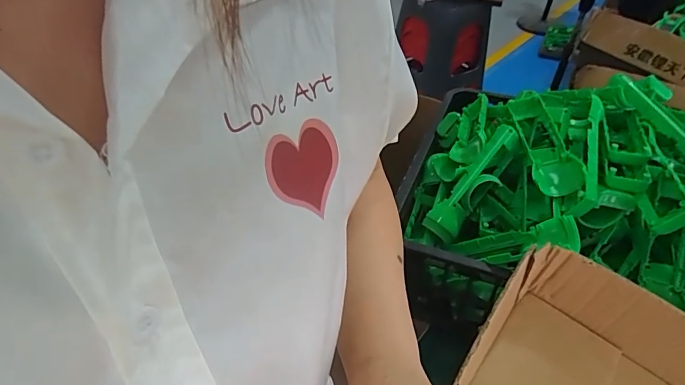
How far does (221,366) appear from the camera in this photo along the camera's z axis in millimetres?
182

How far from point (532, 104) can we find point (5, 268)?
58.5 centimetres

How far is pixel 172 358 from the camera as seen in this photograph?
0.555 ft

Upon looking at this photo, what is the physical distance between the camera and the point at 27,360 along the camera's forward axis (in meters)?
0.140

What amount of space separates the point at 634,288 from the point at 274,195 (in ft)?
1.163

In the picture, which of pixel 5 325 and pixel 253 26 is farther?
pixel 253 26

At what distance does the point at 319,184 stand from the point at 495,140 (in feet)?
1.236

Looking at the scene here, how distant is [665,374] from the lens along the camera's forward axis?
0.391m

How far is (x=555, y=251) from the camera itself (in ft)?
1.315

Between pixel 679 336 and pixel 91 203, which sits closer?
pixel 91 203

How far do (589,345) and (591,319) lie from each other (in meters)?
0.024

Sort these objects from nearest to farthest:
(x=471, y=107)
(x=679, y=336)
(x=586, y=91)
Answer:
(x=679, y=336)
(x=586, y=91)
(x=471, y=107)

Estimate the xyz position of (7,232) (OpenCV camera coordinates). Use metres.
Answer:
(-0.105, 0.013, 0.134)

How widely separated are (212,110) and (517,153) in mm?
458

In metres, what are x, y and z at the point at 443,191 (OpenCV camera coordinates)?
(0.131, -0.001, 0.558)

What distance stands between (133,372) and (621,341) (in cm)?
42.4

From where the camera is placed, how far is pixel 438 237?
20.71 inches

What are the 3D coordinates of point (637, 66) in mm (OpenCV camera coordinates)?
(486, -208, 704)

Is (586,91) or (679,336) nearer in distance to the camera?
(679,336)

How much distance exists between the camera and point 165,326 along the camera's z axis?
0.167 meters

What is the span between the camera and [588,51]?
0.736 meters

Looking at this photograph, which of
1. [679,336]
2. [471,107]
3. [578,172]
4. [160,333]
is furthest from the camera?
[471,107]

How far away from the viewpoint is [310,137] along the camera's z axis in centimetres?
21.5
